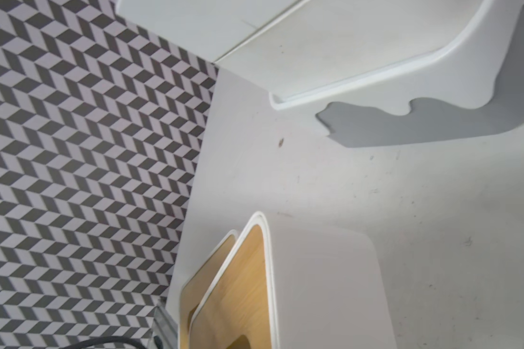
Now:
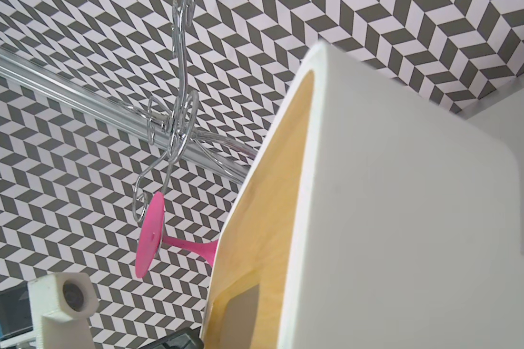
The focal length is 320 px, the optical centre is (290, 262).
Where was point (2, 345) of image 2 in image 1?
moved
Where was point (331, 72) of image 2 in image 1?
moved
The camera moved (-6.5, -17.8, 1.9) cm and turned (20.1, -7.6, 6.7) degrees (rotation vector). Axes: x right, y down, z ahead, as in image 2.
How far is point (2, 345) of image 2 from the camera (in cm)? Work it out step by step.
Same point in image 1: it moved, so can't triangulate
Estimated depth ≈ 19.9 cm
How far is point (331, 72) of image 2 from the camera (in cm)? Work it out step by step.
Same point in image 1: it moved, so can't triangulate
Estimated depth ≈ 6.2 cm
